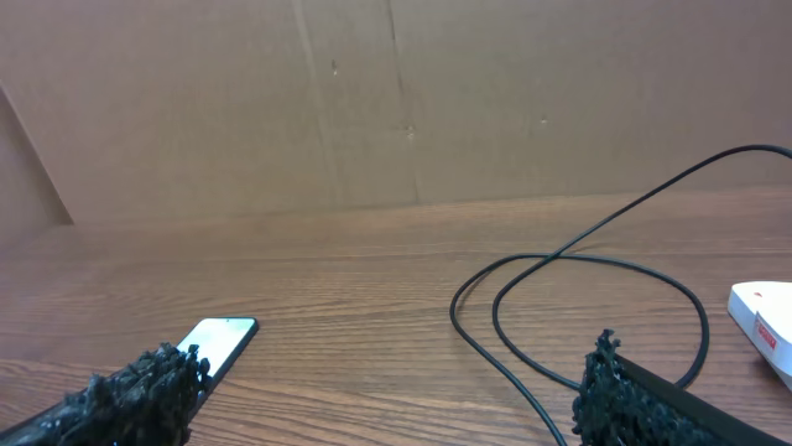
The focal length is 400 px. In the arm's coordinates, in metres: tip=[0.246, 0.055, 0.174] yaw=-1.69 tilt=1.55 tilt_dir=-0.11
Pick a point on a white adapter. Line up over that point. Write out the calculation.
White adapter: pixel (760, 299)
Spot straight below the gripper: below the image
Offset right in the image ≈ 0.260 m
Offset up in the image ≈ 0.185 m
Image right, in the arm's axes = (cos(yaw), sin(yaw)) = (cos(-1.69), sin(-1.69)) = (-0.119, -0.993)
Image up, in the arm's axes = (-sin(yaw), cos(yaw)) = (0.993, -0.119)
Move = offset right · image right + offset up · image up = 0.260 · (-0.119, -0.993) + 0.185 · (0.993, -0.119) = (0.153, -0.280) m
Goal = tip + move = (0.246, 0.055) + (0.153, -0.280) = (0.399, -0.225) m
Length of the move = √(0.153² + (-0.280)²) = 0.319 m
Lined up already (within 0.02 m)? 0.319 ≥ 0.02, so no
